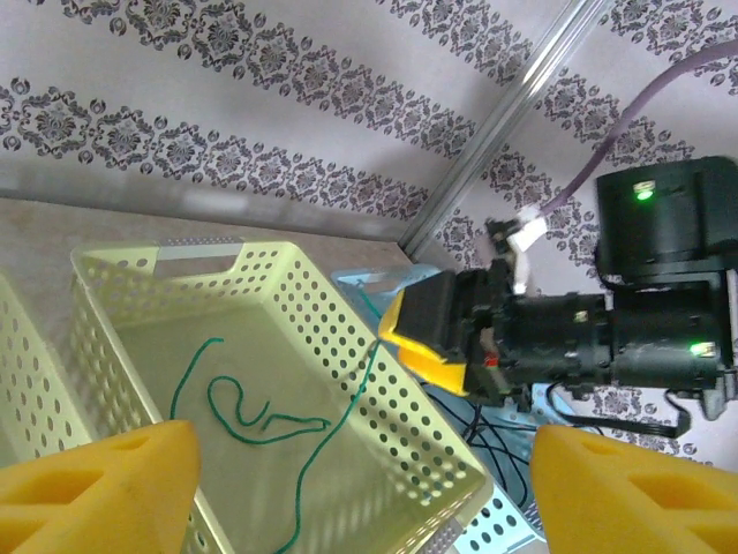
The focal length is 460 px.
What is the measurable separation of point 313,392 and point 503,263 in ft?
0.748

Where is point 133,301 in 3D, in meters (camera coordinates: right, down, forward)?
(-0.182, 0.017, 0.360)

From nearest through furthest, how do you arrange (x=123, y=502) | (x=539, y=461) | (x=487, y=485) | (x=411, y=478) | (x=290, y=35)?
(x=123, y=502) < (x=539, y=461) < (x=487, y=485) < (x=411, y=478) < (x=290, y=35)

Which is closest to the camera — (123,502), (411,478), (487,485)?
(123,502)

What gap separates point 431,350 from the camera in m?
0.286

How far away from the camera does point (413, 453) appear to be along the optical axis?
389mm

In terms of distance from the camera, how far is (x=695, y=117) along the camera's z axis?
56.1 cm

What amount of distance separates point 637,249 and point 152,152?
0.462 m

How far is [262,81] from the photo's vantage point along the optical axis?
0.495 meters

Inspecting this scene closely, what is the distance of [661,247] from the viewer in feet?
0.767

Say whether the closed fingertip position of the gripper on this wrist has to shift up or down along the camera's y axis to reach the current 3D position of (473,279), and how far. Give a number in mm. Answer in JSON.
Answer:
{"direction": "up", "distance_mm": 35}

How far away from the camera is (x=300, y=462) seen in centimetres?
36.8

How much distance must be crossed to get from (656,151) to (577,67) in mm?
175

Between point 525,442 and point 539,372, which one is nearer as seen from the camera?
point 539,372

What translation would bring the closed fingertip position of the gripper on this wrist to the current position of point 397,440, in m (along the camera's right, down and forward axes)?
(0.031, 0.106, 0.305)

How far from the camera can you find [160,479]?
0.257ft

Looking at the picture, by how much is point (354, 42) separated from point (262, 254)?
278 millimetres

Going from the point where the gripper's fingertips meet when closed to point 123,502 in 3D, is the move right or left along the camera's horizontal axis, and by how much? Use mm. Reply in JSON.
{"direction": "left", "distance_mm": 36}

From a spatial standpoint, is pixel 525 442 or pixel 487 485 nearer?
pixel 487 485

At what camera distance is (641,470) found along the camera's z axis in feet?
0.233

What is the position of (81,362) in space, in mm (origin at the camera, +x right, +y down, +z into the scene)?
(-197, 58, 316)

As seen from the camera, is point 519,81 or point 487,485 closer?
point 487,485

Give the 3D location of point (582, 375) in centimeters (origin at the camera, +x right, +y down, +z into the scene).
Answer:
(12.9, 5.5, 26.2)

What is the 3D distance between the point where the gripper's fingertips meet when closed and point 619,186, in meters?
0.223

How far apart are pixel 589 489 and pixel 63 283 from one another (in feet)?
1.384

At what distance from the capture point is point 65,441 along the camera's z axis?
0.230 meters

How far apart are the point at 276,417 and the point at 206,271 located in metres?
0.148
